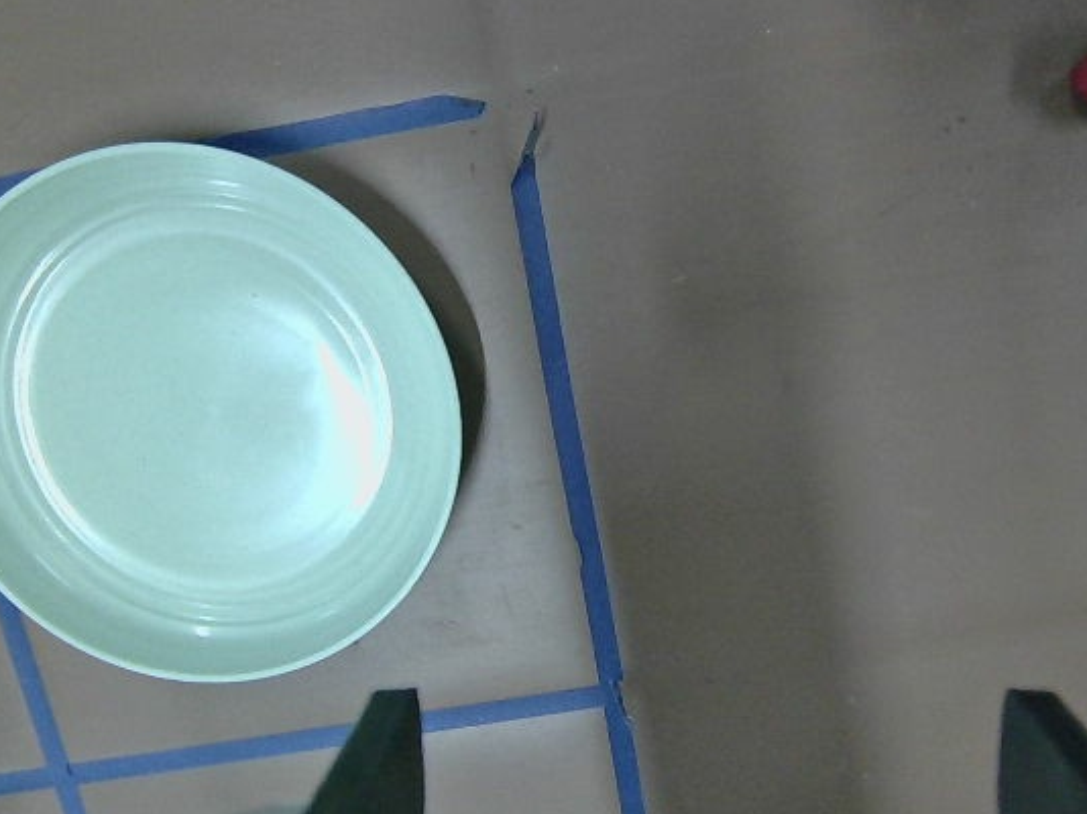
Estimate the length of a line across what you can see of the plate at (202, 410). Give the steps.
Real span ≈ 19.9 cm
Opposite edges: (208, 147), (208, 682)
Span in pixels = 682 − 147 = 535 px
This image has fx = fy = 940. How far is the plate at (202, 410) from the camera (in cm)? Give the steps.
Distance = focal length × real span ÷ span in pixels = 940 × 19.9 ÷ 535 = 35.0 cm
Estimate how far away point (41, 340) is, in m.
0.353
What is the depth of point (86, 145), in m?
0.341
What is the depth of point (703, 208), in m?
0.347
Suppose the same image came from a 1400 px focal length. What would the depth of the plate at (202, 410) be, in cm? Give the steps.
Distance = focal length × real span ÷ span in pixels = 1400 × 19.9 ÷ 535 = 52.1 cm
